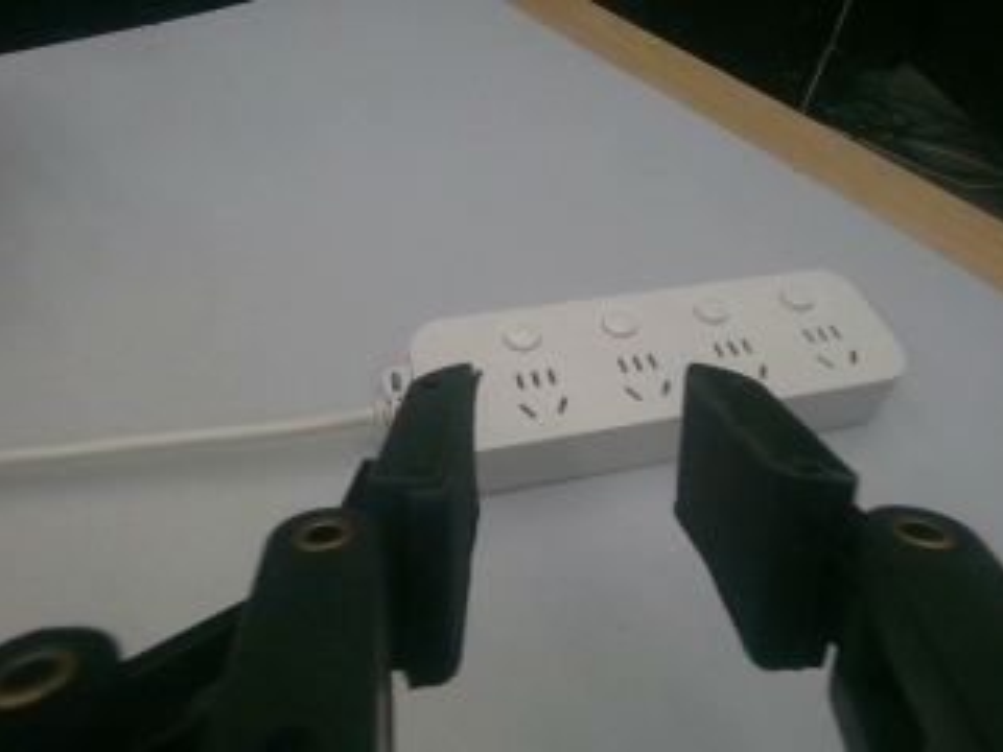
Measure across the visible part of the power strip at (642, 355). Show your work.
Real size ≈ 7.2 cm
Edges: (634, 295), (658, 463)
Size in the image = √((658 − 634)² + (463 − 295)²) = 170 px
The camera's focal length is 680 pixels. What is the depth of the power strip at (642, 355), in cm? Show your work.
Depth = focal length × real size / size in the image = 680 × 7.2 / 170 = 28.8 cm
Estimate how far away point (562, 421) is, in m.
0.251
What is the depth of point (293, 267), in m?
0.344
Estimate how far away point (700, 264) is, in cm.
36.0
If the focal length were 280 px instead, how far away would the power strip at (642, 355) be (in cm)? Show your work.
Depth = focal length × real size / size in the image = 280 × 7.2 / 170 = 11.9 cm
